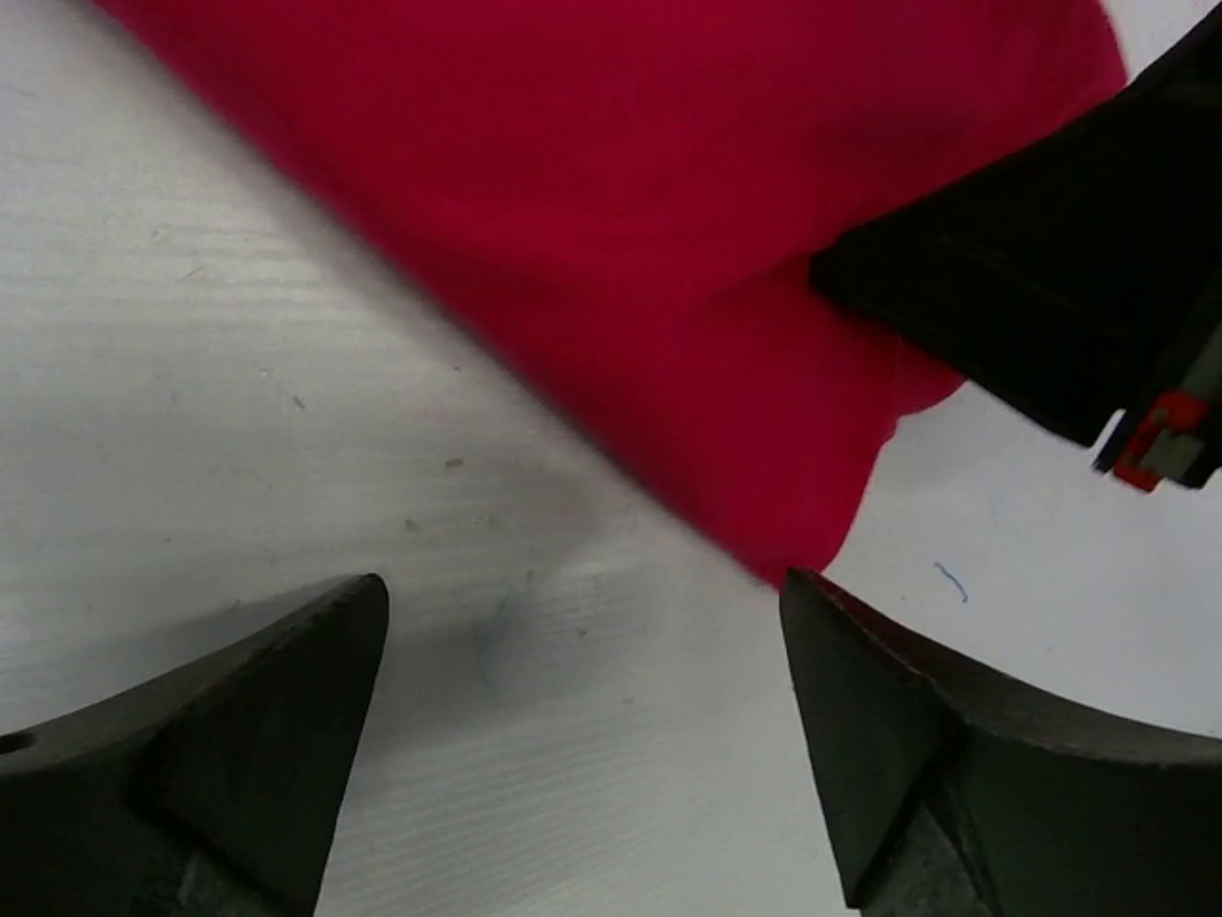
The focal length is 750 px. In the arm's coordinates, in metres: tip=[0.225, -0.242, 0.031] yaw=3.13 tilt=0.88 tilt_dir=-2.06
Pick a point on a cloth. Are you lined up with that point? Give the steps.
Cloth: pixel (613, 182)
Going straight down, the gripper lands at: (535, 564)
Error right in the image: about 0.014 m
Error up in the image: about 0.083 m
Image right, in the arm's axes = (cos(yaw), sin(yaw)) = (cos(3.13), sin(3.13)) = (-1.000, 0.012)
Image up, in the arm's axes = (-sin(yaw), cos(yaw)) = (-0.012, -1.000)
Move = error right * image right + error up * image up = 0.014 * (-1.000, 0.012) + 0.083 * (-0.012, -1.000) = (-0.015, -0.083) m
Goal = tip + move = (0.225, -0.242) + (-0.015, -0.083) = (0.210, -0.325) m
Length of the move = sqrt((-0.015)^2 + (-0.083)^2) = 0.084 m
Lined up (within 0.02 m)? 0.084 >= 0.02, so no
